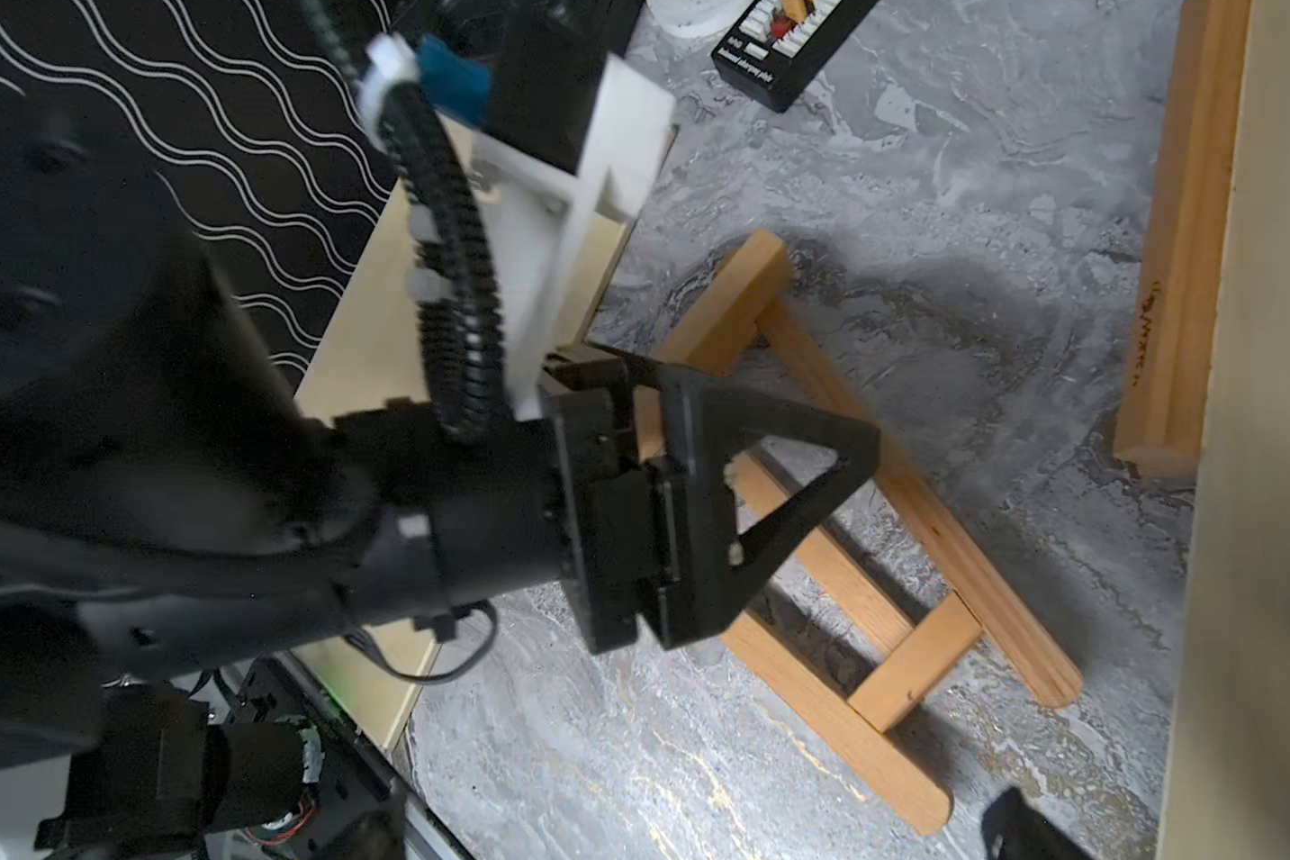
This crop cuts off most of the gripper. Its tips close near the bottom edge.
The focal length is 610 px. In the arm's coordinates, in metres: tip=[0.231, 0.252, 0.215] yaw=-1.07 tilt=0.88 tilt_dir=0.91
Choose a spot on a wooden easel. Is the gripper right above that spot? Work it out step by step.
Wooden easel: pixel (741, 309)
Spot straight below the gripper: (896, 770)
Gap right in the picture ≈ -0.053 m
Gap up in the picture ≈ 0.200 m
Picture right, in the arm's axes = (cos(yaw), sin(yaw)) = (cos(-1.07), sin(-1.07)) = (0.480, -0.877)
Picture up, in the arm's axes = (-sin(yaw), cos(yaw)) = (0.877, 0.480)
Move = gap right * picture right + gap up * picture up = -0.053 * (0.480, -0.877) + 0.200 * (0.877, 0.480) = (0.150, 0.142) m
New position = tip + move = (0.231, 0.252) + (0.150, 0.142) = (0.381, 0.394) m
Length of the move = sqrt(0.150^2 + 0.142^2) = 0.207 m
Lined up (within 0.02 m)? 0.207 >= 0.02, so no
